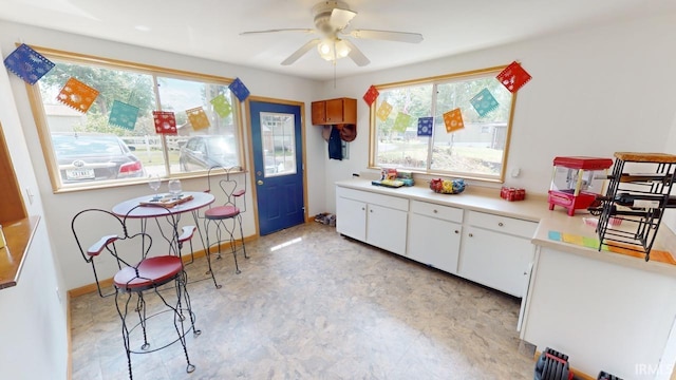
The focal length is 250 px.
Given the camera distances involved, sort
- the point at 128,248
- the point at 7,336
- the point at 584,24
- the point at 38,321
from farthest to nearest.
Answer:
the point at 128,248 → the point at 584,24 → the point at 38,321 → the point at 7,336

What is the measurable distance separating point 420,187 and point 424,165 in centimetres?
34

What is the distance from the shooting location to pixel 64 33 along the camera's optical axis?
2.16 metres

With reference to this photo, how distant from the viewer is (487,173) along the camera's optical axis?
2850mm

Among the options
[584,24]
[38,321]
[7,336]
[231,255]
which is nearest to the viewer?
[7,336]

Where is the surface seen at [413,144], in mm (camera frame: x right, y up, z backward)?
(1013, 616, -3416)

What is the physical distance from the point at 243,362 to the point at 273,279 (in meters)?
0.99

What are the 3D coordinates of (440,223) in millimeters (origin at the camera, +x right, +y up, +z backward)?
(1062, -343, -2627)

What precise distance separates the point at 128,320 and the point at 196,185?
1496 mm

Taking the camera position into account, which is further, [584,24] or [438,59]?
[438,59]

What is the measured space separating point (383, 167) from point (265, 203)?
1830 millimetres

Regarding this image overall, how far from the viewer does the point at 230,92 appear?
323 centimetres

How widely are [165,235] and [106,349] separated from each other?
47.8 inches

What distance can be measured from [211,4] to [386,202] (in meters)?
2.41

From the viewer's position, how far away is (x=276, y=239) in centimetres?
372

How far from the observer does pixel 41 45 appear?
81.7 inches

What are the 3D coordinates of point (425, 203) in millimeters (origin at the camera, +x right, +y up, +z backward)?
(932, -141, -2723)

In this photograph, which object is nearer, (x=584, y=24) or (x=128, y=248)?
(x=584, y=24)

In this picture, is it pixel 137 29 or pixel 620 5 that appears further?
pixel 137 29

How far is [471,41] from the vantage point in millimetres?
2379

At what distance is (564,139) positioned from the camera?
232 centimetres

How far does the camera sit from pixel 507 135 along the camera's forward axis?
2.60 meters

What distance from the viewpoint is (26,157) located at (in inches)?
75.8
